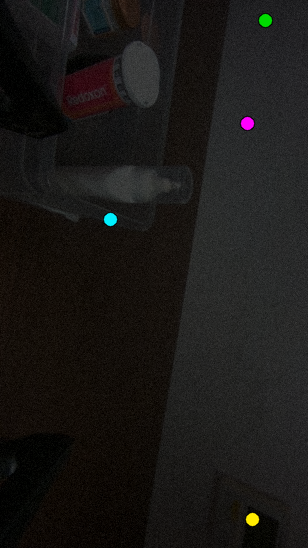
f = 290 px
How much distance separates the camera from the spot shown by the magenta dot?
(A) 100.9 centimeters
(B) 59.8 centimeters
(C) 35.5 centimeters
(B)
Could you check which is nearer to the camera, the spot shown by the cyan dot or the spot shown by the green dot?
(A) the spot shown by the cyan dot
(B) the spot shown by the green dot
(A)
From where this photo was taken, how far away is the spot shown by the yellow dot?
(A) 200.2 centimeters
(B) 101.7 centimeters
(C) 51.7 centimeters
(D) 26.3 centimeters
(C)
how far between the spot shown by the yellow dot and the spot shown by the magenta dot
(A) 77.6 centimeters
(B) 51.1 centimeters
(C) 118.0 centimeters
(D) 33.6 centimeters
(A)
